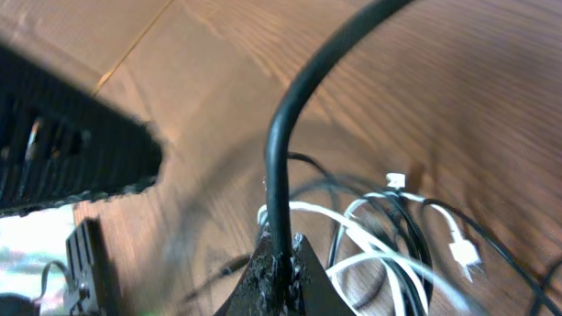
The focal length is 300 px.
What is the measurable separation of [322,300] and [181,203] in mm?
395

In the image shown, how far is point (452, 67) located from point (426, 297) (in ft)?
0.710

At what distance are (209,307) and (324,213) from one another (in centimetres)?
17.3

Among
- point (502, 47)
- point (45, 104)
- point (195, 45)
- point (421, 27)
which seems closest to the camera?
point (45, 104)

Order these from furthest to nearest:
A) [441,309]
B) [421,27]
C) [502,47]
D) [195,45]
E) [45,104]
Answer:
[195,45], [421,27], [502,47], [441,309], [45,104]

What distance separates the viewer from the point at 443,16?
32.0cm

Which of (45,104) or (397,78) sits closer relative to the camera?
(45,104)

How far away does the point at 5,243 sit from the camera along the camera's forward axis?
833 mm

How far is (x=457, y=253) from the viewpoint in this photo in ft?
0.779

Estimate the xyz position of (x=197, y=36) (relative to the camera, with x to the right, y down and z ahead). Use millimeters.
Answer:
(-162, -237, 575)

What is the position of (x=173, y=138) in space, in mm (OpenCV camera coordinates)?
(-178, -32, 492)

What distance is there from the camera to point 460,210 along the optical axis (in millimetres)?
247

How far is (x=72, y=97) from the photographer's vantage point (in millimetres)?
71

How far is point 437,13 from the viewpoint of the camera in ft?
1.069

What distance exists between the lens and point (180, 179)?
44.6cm

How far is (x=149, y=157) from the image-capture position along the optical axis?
7.8cm

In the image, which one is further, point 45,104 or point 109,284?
point 109,284

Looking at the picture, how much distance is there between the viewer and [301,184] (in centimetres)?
33.4

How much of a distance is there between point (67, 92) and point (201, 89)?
1.482ft

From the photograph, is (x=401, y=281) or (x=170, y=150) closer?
(x=401, y=281)

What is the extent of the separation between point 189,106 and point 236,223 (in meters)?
0.239

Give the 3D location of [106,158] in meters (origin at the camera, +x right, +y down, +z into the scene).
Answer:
(-0.043, 0.000, 0.073)

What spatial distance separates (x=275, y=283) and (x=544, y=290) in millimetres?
234
